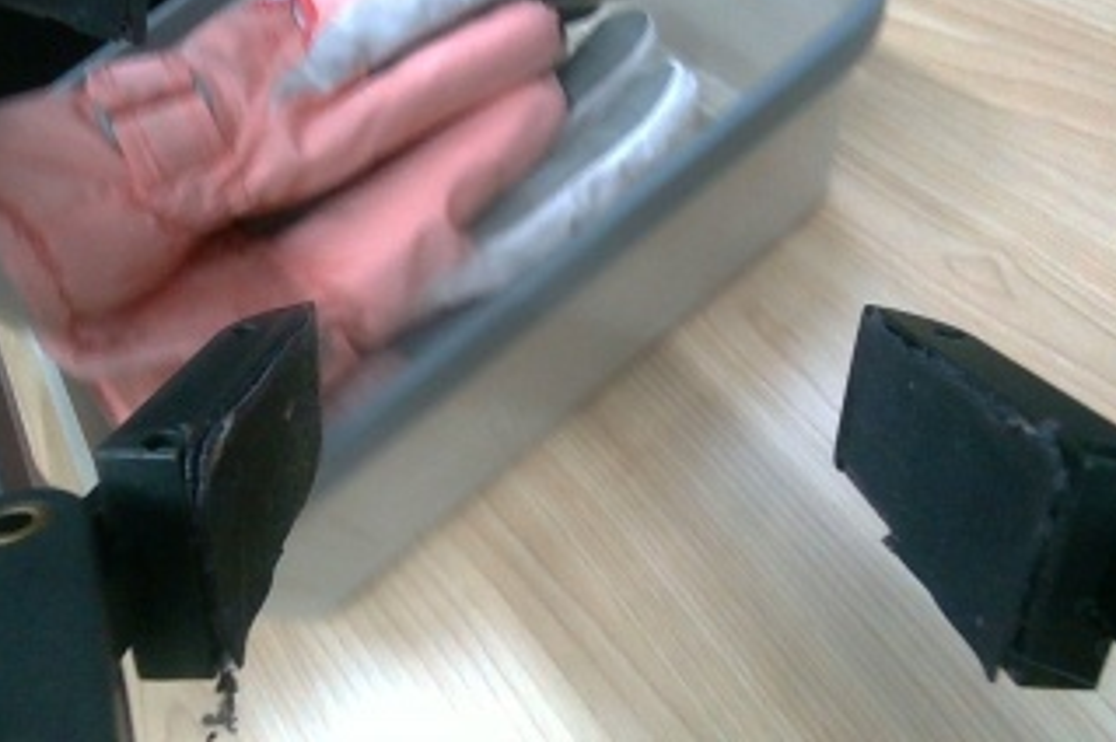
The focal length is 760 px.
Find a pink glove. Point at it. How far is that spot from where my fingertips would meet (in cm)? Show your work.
Where the fingertips would meet: at (565, 379), depth ≈ 11.2 cm
Pink glove: at (222, 127), depth ≈ 18.7 cm
Forward = object depth - fingertip depth = 18.7 - 11.2 = 7.5 cm
Right of the fingertips ≈ -7.9 cm
Down from the fingertips ≈ -5.7 cm
Straight-line distance = √(forward² + right² + down²) = √(7.5² + (-7.9)² + (-5.7)²) = 12.3 cm
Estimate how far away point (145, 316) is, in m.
0.192
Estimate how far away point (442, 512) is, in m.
0.234
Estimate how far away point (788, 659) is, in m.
0.197
